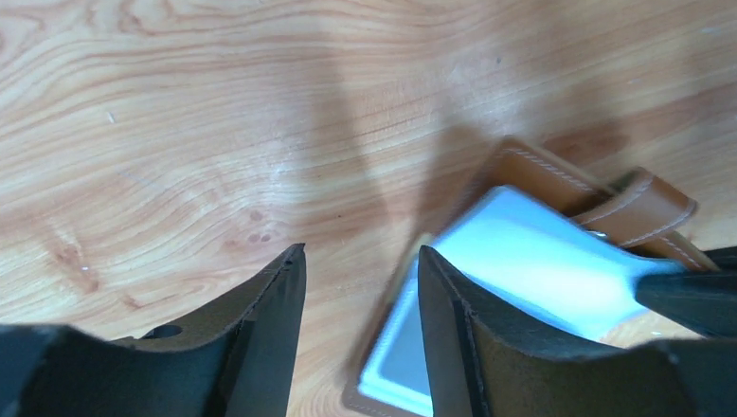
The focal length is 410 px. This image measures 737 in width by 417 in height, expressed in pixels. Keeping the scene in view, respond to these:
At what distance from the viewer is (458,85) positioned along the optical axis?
169mm

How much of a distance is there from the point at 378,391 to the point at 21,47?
21.5cm

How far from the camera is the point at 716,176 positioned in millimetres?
181

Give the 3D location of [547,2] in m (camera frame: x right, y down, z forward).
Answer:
(0.070, -0.081, 0.160)

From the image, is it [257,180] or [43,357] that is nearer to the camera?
[43,357]

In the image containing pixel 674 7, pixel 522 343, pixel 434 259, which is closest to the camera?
pixel 522 343

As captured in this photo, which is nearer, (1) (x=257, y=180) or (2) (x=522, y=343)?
(2) (x=522, y=343)

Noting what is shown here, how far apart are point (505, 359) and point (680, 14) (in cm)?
17.6

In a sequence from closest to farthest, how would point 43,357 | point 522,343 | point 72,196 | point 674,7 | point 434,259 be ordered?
point 43,357 < point 522,343 < point 434,259 < point 674,7 < point 72,196

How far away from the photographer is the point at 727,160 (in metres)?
0.179

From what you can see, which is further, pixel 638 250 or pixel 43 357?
pixel 638 250

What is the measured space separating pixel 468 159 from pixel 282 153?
3.17 inches

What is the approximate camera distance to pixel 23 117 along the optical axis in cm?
17.1

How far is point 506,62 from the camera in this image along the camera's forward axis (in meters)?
0.167

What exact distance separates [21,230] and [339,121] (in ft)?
0.513

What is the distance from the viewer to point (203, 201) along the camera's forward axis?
0.182 meters

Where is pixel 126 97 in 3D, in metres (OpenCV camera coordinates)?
(-0.102, -0.047, 0.169)

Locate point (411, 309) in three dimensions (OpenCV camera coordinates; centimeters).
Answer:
(2.0, 4.6, 18.7)

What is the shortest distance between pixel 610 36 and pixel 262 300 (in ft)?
0.550

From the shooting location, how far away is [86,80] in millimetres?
167

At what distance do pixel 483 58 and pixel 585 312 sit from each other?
0.384 ft

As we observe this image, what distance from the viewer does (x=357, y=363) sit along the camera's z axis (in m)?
0.208

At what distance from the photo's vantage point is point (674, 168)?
0.590 feet
